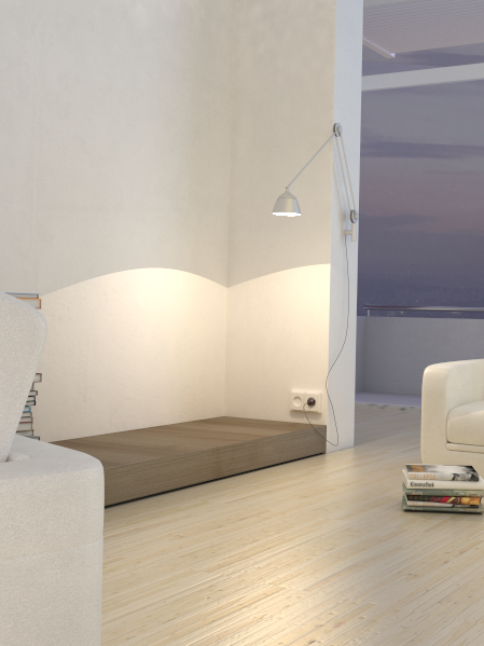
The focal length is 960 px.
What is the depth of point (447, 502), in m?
4.01
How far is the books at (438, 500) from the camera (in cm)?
401.5
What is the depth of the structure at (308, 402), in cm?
552.3
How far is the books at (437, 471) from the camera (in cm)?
402.2
